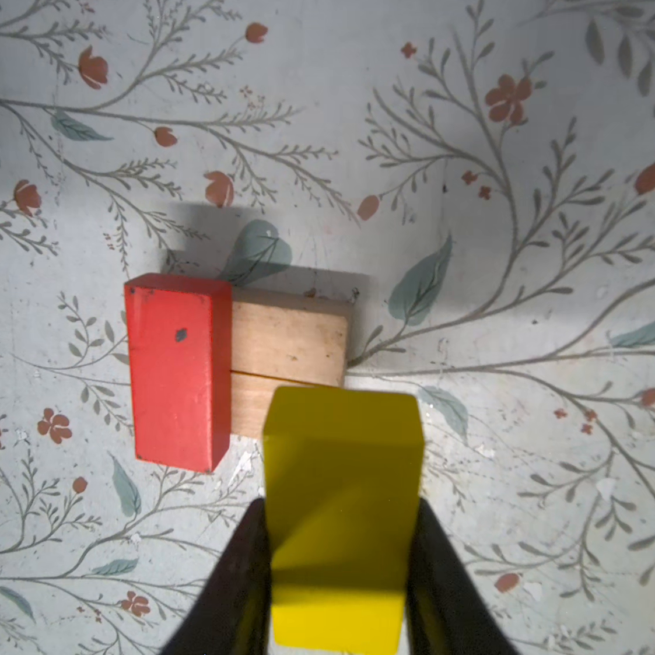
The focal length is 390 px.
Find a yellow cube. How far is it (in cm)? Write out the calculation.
Location: (343, 440)
Opposite edges: (266, 514), (414, 527)
Size in the image = sqrt((414 - 266)**2 + (527 - 514)**2) = 149 px
True size ~ 2.9 cm
Depth = focal length * true size / size in the image = 390 * 2.9 / 149 = 7.6 cm
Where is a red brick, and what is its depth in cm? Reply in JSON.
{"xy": [180, 311], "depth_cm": 11.8}
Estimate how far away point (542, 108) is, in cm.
11.7
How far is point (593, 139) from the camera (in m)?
0.117
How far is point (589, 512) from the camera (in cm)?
14.8
